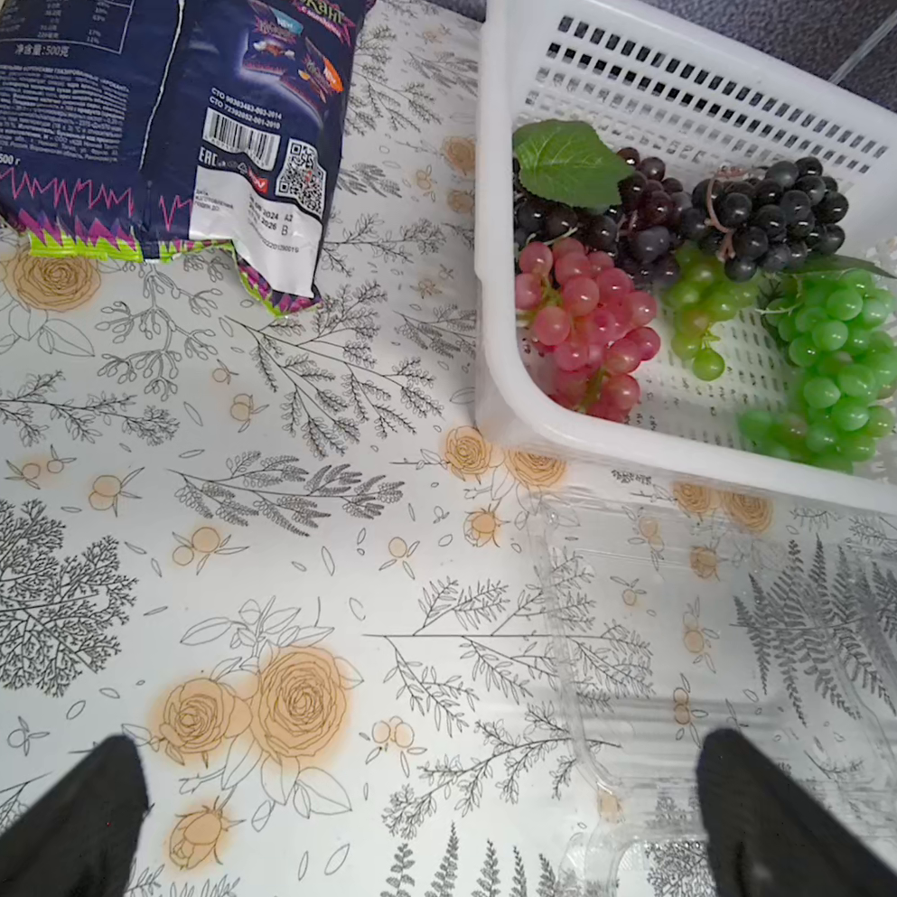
Next target the basket near column 587, row 57: what gripper-frame move gets the fingertips there? -> 0.105 m to the right / 0.101 m up / 0.353 m forward
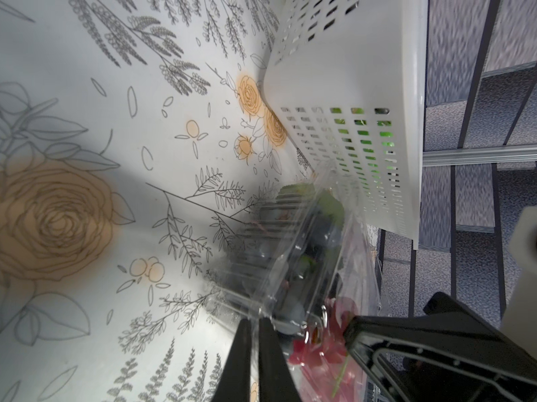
Next target the basket near column 345, row 76: what gripper-frame move gets the fingertips there? -> 0.052 m to the right / 0.089 m up / 0.077 m forward
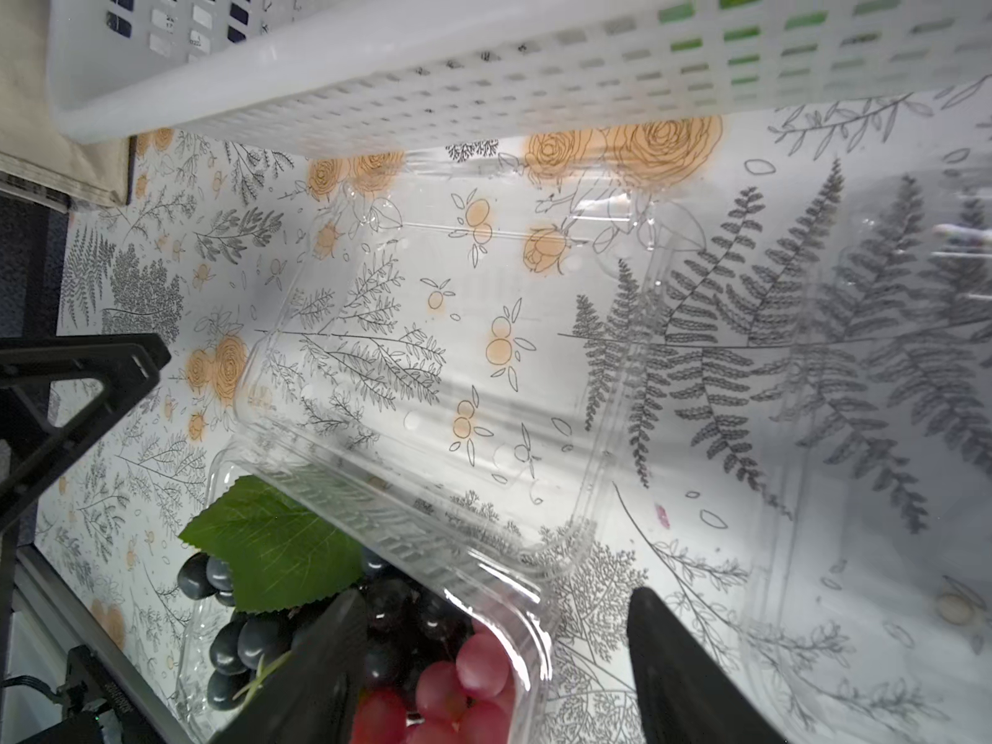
Next target the container near column 913, row 633: what gripper-frame move gets the fingertips there? -> 0.116 m to the right / 0.022 m down / 0.011 m forward
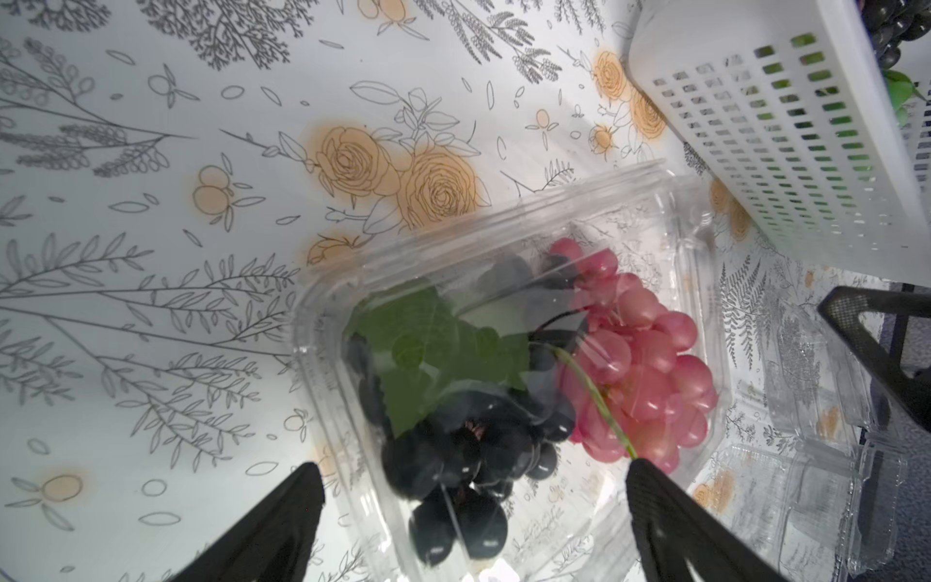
Next target the basket near column 761, row 77: what gripper-frame move gets the fingertips there? -> 0.143 m to the right / 0.102 m up / 0.124 m forward
